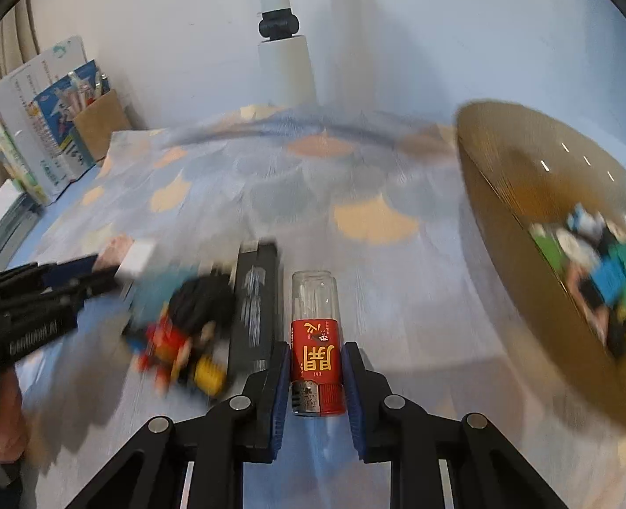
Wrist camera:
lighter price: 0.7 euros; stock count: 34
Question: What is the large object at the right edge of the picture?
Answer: A brown bowl holding small items.

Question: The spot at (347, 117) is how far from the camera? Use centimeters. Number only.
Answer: 22.2

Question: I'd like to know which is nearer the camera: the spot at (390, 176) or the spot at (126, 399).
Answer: spot at (126, 399)

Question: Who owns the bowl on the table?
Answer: I can't tell from the photo who owns it.

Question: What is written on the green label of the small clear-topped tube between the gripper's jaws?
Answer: The label is red, not green, with yellow writing.

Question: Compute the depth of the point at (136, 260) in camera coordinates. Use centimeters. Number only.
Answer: 14.8

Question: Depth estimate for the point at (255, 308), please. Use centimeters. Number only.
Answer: 13.1

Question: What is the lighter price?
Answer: 0.7 euros

